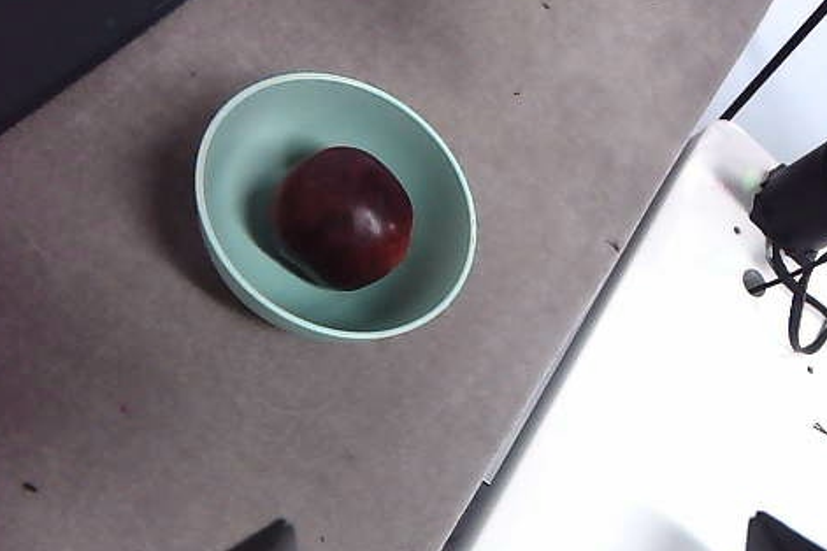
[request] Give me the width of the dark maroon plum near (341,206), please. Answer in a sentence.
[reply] A grasp on the dark maroon plum near (341,206) requires a jaw opening of about 5.9 centimeters.
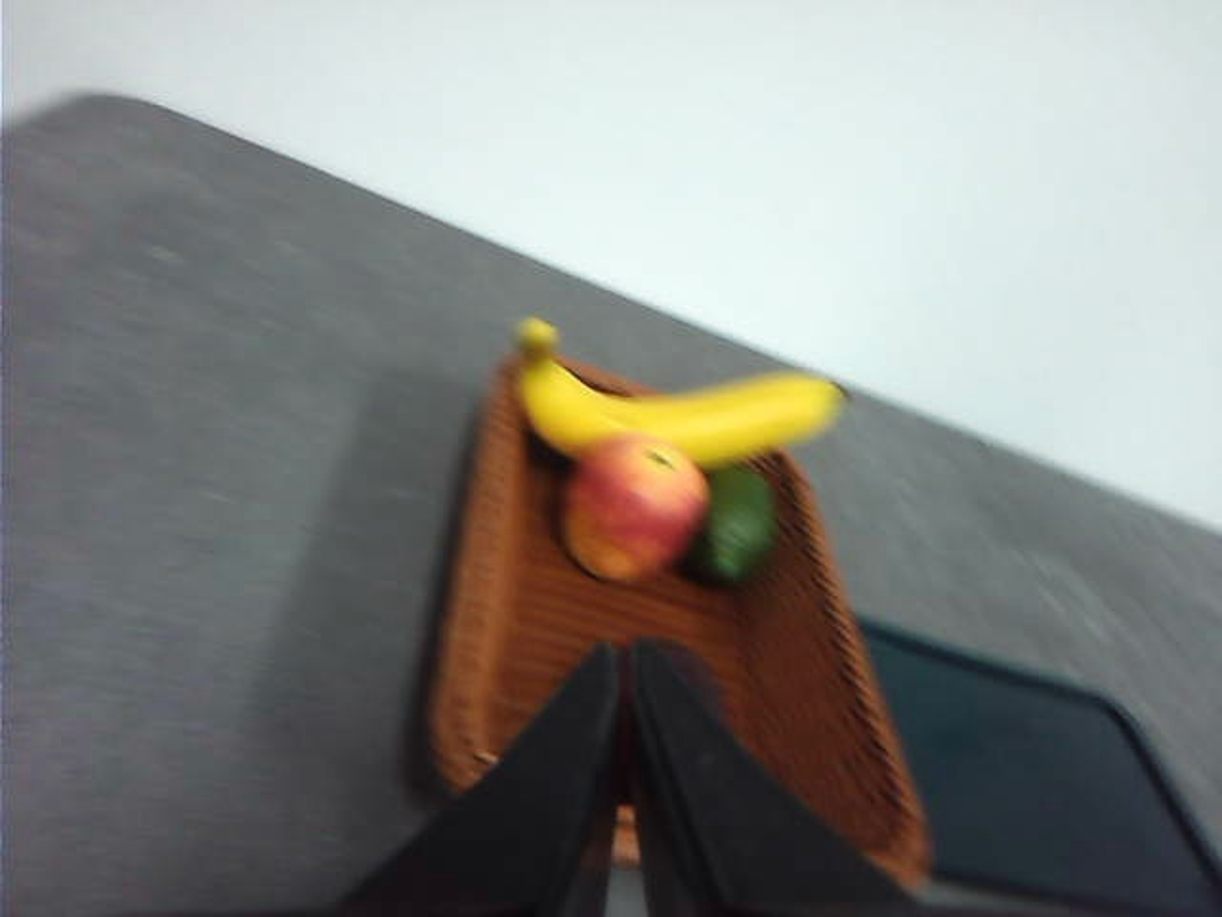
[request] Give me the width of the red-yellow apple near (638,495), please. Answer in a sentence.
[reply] A grasp on the red-yellow apple near (638,495) requires a jaw opening of about 6.6 centimeters.
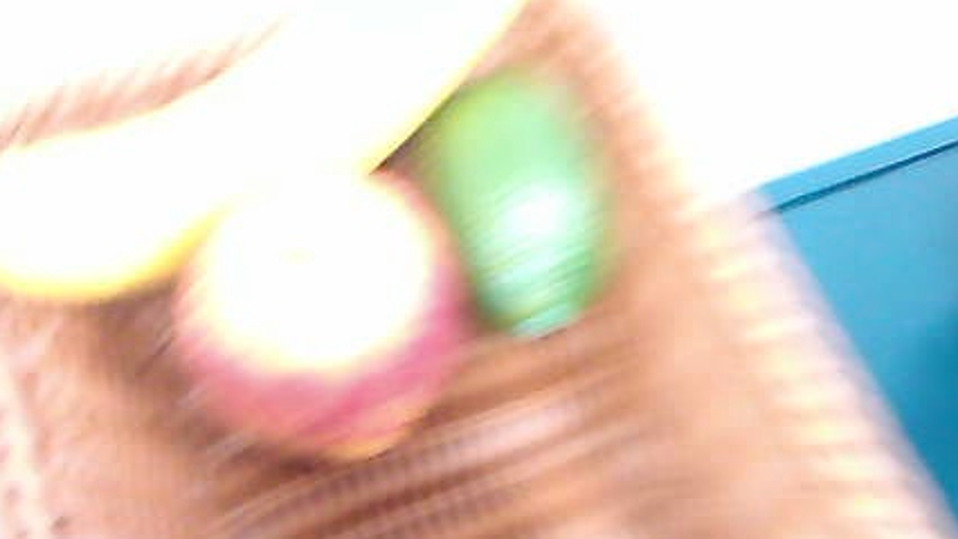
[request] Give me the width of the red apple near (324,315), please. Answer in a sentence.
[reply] A grasp on the red apple near (324,315) requires a jaw opening of about 7.4 centimeters.
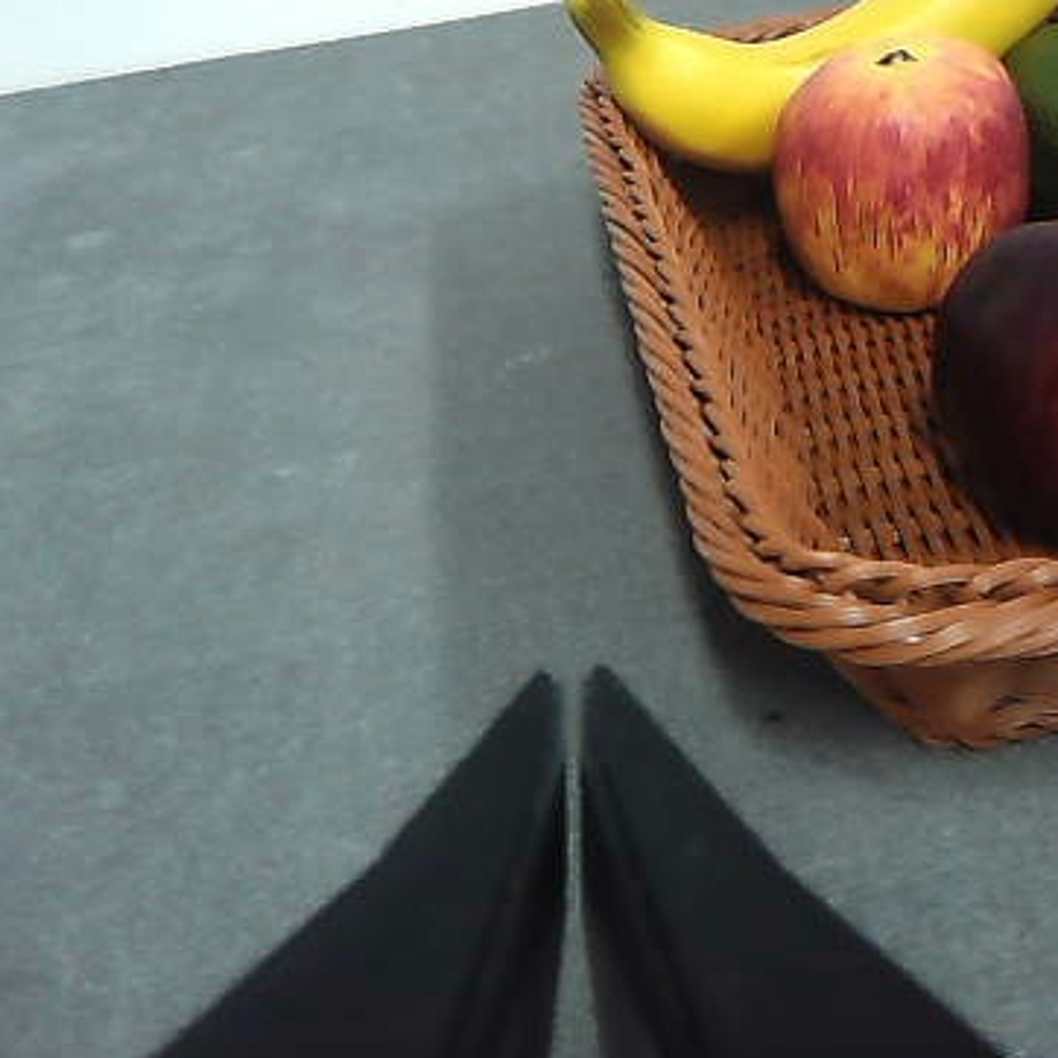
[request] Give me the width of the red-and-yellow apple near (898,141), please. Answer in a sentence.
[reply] A grasp on the red-and-yellow apple near (898,141) requires a jaw opening of about 6.6 centimeters.
